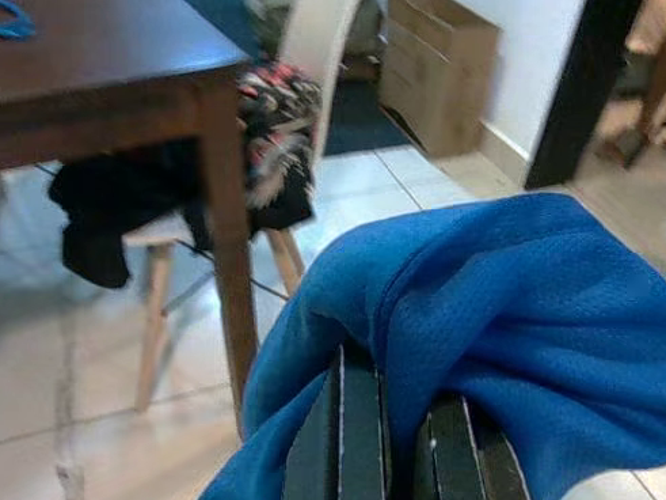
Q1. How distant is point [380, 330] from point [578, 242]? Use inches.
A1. 1.4

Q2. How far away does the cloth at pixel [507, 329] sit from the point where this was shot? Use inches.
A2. 3.5

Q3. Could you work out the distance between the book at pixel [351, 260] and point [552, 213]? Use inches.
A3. Not in the image

